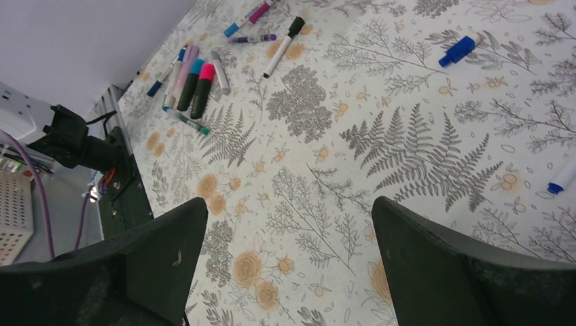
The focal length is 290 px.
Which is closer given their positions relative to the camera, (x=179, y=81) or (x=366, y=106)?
(x=366, y=106)

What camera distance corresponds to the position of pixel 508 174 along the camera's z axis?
23.9 centimetres

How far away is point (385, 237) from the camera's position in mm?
129

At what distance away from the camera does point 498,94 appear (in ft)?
0.867

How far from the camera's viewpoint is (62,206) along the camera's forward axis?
0.701m

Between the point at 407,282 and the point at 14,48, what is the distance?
925 millimetres

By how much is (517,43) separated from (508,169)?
0.412 feet

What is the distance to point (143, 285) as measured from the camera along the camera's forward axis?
0.282ft

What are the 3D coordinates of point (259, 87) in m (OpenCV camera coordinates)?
(-0.049, -0.121, 0.453)

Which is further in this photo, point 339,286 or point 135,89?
point 135,89

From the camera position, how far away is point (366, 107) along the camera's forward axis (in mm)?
336

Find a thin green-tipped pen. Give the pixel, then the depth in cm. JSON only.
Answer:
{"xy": [186, 121], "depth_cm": 51.8}

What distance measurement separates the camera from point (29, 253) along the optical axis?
708 mm

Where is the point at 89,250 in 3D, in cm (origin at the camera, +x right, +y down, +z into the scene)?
(-5.7, 2.4, 8.3)

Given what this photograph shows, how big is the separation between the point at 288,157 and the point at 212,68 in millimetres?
268

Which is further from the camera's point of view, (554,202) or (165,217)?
(554,202)

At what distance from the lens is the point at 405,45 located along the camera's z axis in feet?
1.103

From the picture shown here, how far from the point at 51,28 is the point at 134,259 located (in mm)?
854
